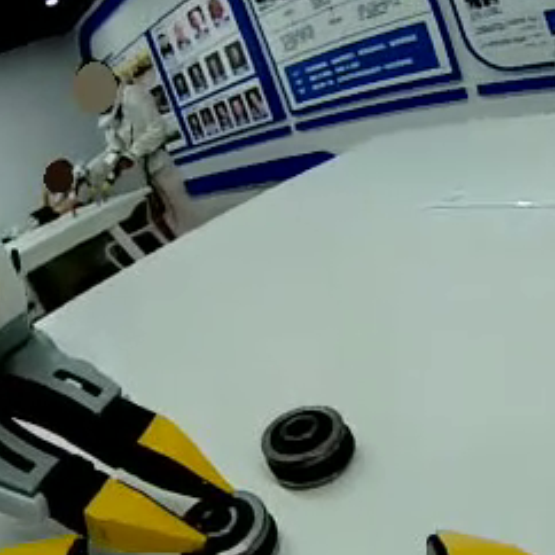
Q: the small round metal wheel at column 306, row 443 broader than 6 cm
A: No
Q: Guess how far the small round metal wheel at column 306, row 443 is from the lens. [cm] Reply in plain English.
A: Relative to the camera, the small round metal wheel at column 306, row 443 sits at a depth of 21.6 cm.
